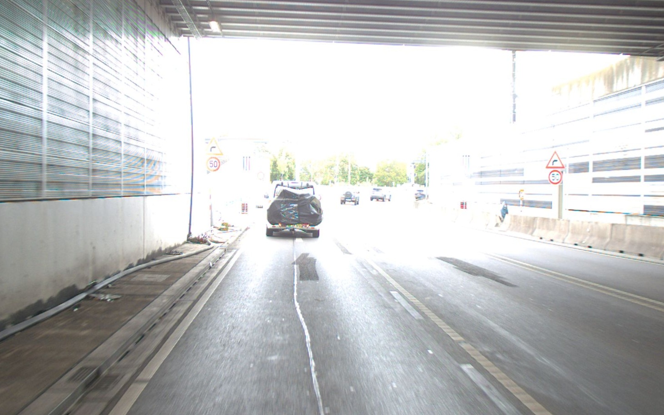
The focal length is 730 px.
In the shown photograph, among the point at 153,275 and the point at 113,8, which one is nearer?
the point at 113,8

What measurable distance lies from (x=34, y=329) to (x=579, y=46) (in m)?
16.4

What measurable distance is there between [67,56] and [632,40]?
14342 millimetres

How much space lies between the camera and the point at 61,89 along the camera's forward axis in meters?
9.35

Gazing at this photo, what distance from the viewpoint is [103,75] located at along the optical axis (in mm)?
11374

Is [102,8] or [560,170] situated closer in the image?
[102,8]

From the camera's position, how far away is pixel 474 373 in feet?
21.1

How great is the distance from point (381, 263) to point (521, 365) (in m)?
9.60

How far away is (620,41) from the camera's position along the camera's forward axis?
19.0m

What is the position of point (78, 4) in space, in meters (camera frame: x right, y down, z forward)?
(-3.51, -2.67, 10.09)

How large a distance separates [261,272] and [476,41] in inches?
353

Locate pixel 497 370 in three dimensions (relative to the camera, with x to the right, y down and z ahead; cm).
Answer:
(148, 139, 656)

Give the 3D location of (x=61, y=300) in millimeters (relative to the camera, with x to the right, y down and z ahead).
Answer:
(-3440, 1121, 9339)

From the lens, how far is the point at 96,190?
11.0 meters

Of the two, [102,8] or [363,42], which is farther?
[363,42]

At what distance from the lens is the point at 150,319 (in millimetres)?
8539

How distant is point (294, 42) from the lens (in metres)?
19.4

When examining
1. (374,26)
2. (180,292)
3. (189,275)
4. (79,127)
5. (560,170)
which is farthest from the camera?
(560,170)

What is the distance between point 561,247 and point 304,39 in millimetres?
10345

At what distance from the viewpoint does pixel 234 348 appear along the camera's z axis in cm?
746

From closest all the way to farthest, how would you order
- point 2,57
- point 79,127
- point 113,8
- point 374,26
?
point 2,57
point 79,127
point 113,8
point 374,26

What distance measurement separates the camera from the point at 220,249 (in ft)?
60.3

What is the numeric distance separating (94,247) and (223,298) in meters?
2.09
